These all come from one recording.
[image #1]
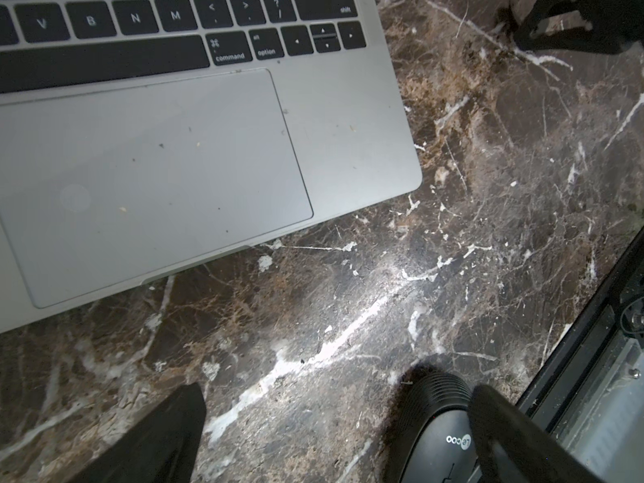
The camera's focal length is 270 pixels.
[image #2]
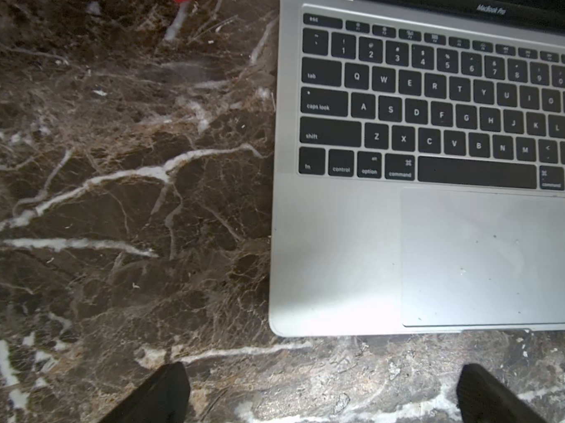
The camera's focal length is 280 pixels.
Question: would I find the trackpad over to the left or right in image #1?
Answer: Left.

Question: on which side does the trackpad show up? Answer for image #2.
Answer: Right.

